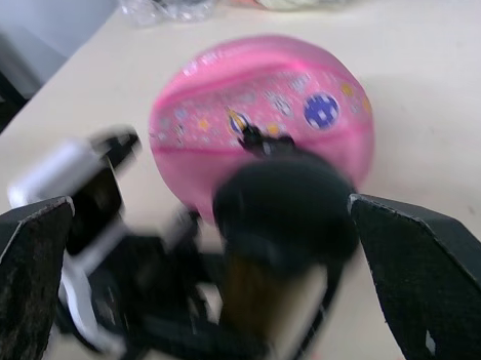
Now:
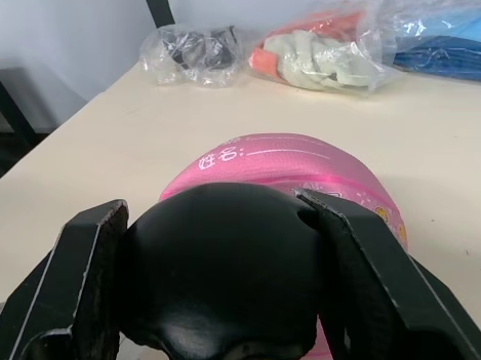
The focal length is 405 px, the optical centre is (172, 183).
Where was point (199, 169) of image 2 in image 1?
[185, 76]
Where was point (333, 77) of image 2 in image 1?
out of view
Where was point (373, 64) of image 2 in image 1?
out of view
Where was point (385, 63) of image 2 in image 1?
out of view
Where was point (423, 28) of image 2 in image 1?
out of view
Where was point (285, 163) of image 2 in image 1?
[259, 57]
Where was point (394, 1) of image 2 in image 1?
out of view
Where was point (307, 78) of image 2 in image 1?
out of view
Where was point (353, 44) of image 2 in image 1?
out of view
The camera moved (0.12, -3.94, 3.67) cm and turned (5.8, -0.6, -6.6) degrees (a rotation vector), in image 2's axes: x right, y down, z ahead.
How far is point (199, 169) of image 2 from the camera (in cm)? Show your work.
Same point in image 1: (185, 76)
Lens distortion: small
Corrected for the turn = (185, 76) rotated by (-5.8, 0.6, 6.6) degrees = (199, 121)
Parallax in y = 121 - 169 = -48 px
Pixels from centre = 121 - 183 = -62 px
Depth = (focal length * move down - pixels from centre * move ahead) / parallax = (405 * (-3.94) - (-62) * 3.67) / (-48) = (-1595.7 - (-227.54)) / (-48) = -1368.16 / (-48) = 28.5 cm
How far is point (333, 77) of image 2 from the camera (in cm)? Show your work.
Same point in image 1: out of view, so can't triangulate
Depth by eye ~ 52.7 cm
